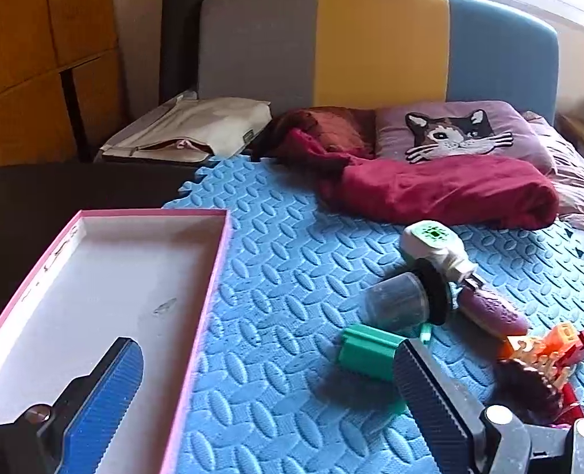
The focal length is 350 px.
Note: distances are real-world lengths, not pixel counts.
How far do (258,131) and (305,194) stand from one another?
0.405m

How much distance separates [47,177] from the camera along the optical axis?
1.855 ft

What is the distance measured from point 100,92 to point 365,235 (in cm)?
128.1

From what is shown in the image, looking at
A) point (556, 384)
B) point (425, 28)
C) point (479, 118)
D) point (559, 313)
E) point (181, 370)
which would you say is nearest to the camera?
point (556, 384)

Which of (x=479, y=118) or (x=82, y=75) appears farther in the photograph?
(x=82, y=75)

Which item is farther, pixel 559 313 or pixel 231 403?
pixel 559 313

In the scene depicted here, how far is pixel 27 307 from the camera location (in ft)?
0.854

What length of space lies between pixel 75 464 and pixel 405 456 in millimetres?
203

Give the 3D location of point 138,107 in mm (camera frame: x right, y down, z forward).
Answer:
(-678, -582, 1389)

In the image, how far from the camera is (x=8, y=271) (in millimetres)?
344

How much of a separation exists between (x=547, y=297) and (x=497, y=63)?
792mm

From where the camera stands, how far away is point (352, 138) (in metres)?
0.715

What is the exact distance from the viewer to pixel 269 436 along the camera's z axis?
0.666 ft

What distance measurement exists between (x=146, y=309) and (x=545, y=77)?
3.723 feet

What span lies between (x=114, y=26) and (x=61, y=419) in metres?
1.591

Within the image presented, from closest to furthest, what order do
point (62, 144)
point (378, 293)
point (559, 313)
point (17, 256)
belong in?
1. point (378, 293)
2. point (559, 313)
3. point (17, 256)
4. point (62, 144)

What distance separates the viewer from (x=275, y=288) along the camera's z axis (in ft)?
1.030

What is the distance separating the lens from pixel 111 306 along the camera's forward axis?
0.283 meters

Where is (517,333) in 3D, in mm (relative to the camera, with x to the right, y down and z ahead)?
(188, 78, 242)

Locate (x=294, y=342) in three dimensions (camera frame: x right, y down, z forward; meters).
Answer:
(0.002, 0.082, 0.266)

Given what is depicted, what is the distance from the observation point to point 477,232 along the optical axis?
38.9 cm

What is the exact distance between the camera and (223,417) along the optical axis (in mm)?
213

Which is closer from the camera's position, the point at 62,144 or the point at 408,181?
the point at 408,181
